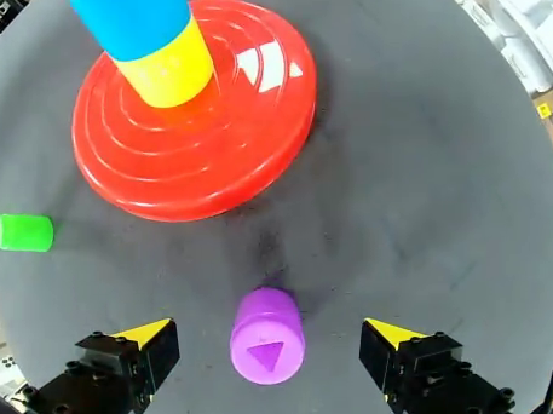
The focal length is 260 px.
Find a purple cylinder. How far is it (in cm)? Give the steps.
Pixel: (265, 337)
Opposite edges: (231, 335), (303, 335)
Span in the image = 303 - 231 = 72 px
Actual span ≈ 2.7 cm
Distance = focal length × actual span / span in the image = 260 × 2.7 / 72 = 9.8 cm
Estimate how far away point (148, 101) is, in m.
0.12
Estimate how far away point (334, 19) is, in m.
0.15
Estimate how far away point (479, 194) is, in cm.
14.7
